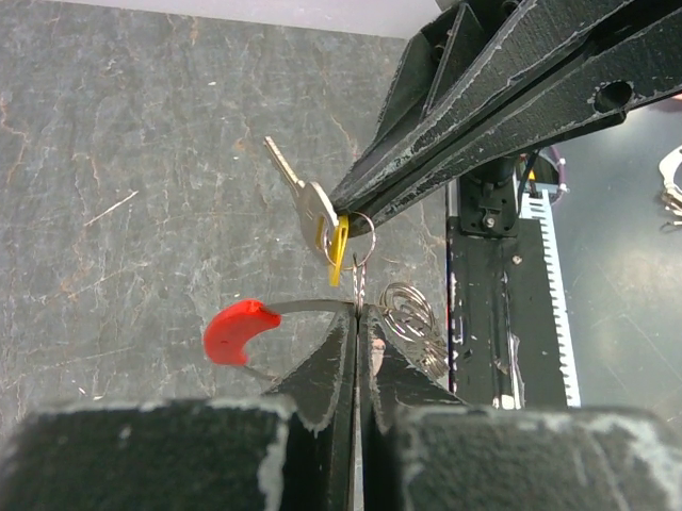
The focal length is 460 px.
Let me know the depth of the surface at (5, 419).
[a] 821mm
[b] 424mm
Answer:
b
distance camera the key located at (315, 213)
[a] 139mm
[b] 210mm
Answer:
a
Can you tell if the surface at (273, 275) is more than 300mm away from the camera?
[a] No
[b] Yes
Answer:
b
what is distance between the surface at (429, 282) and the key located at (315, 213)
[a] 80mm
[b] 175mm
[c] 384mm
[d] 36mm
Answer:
c
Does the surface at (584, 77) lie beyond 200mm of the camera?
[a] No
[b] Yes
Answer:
a
